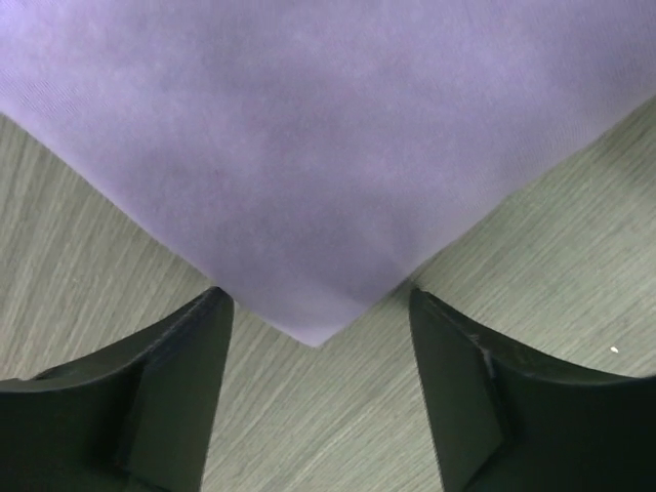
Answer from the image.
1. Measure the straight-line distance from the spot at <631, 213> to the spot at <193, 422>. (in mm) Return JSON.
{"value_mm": 149}
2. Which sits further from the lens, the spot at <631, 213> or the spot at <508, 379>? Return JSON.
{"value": "spot at <631, 213>"}
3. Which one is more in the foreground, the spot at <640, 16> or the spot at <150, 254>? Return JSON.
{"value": "spot at <640, 16>"}
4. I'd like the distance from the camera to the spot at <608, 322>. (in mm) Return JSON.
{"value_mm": 148}
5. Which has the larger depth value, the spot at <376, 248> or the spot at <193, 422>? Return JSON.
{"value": "spot at <376, 248>"}
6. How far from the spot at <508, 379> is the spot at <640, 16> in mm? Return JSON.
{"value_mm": 108}
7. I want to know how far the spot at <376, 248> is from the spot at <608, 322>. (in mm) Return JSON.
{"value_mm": 92}
